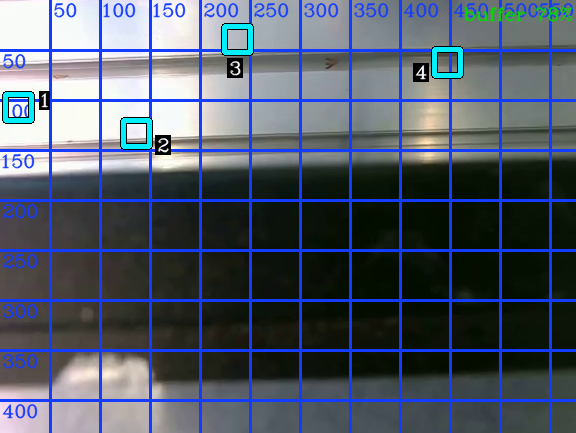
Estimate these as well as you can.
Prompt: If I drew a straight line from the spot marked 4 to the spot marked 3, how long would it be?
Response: Straight line: 104 millimeters.

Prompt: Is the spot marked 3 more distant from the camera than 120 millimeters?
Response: Yes.

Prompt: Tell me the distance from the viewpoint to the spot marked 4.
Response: The spot marked 4 sits about 201 millimeters away.

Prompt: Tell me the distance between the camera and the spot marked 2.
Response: 196 millimeters from the camera.

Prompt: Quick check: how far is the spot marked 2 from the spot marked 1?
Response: The distance is about 60 millimeters.

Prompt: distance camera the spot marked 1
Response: Depth: 192 millimeters.

